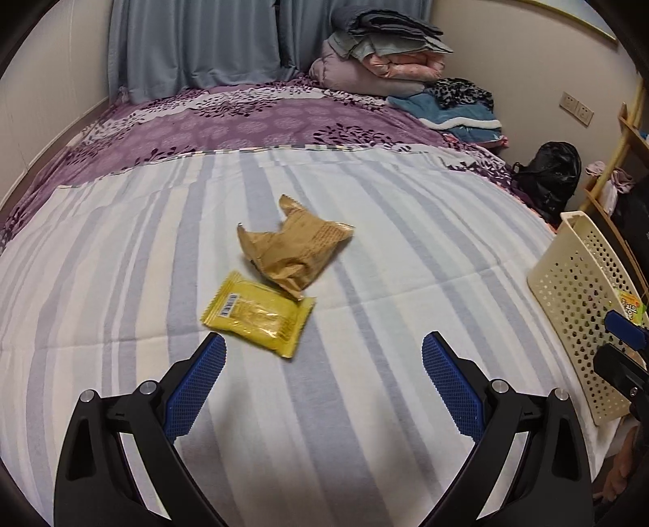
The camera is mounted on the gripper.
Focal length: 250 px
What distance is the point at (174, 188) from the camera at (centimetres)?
32.4 centimetres.

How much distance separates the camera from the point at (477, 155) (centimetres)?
81.0 centimetres.

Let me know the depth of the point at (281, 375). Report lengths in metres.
0.161 metres.

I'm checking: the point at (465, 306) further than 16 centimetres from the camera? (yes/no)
Yes.

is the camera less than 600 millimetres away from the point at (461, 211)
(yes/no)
Yes.

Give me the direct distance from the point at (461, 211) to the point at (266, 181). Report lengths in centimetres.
29.5 centimetres.

